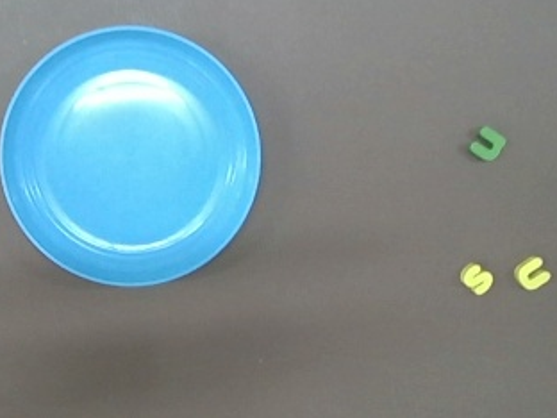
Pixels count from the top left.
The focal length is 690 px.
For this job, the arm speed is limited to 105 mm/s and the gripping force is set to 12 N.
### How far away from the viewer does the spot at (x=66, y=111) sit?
~51.5 cm

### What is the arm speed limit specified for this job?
The arm speed limit for this job is 105 mm/s.

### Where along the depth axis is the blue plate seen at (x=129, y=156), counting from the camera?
~52.9 cm

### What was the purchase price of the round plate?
The price of the plate cannot be determined from the photo.

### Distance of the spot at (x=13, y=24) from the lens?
~50.4 cm

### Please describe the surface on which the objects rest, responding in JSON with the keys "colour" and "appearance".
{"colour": "dark greyish-brown", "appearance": "flat and plain"}

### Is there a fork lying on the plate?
No, there is not.

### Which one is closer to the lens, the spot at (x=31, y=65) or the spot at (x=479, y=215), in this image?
the spot at (x=31, y=65)

